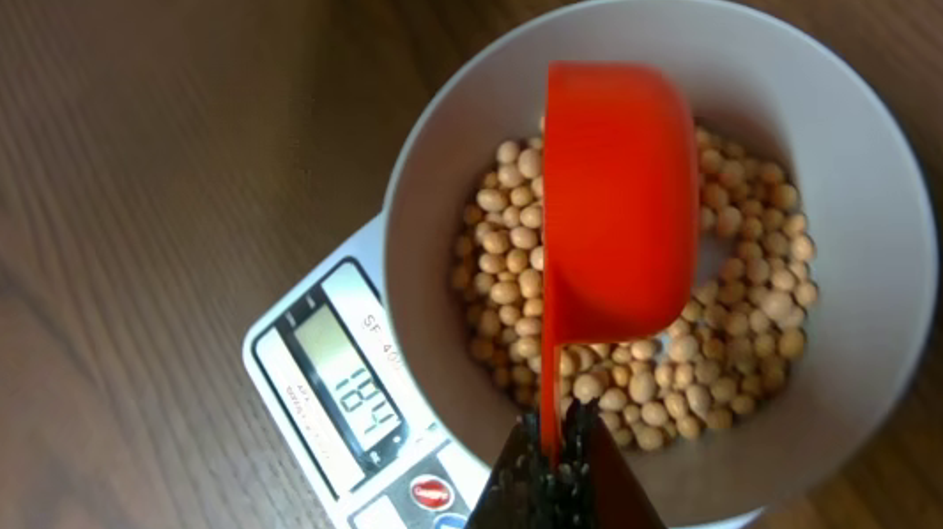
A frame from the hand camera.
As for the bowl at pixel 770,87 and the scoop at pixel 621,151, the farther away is the bowl.
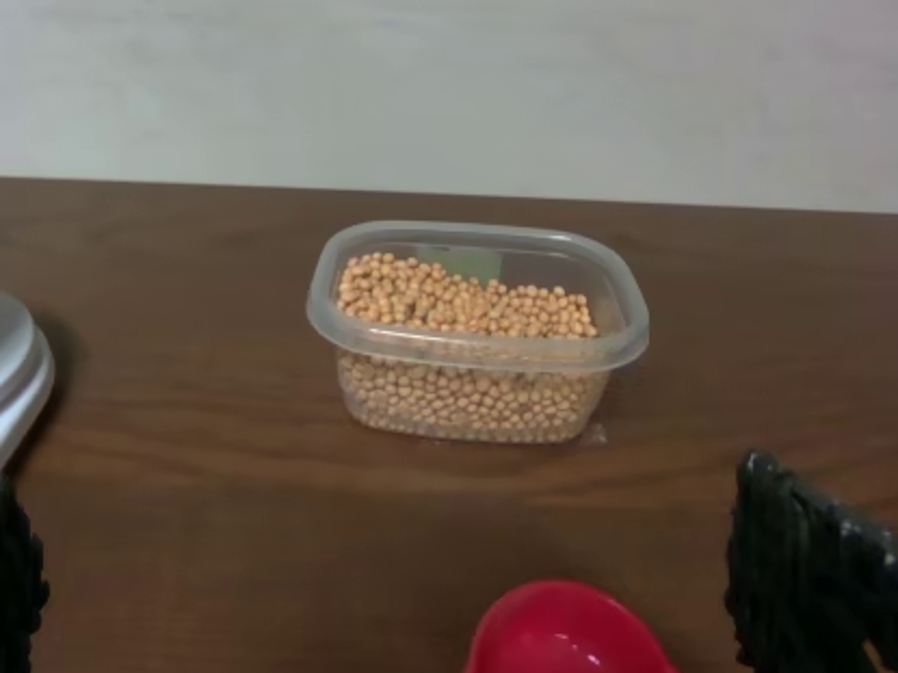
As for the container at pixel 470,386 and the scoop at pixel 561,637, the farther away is the container.
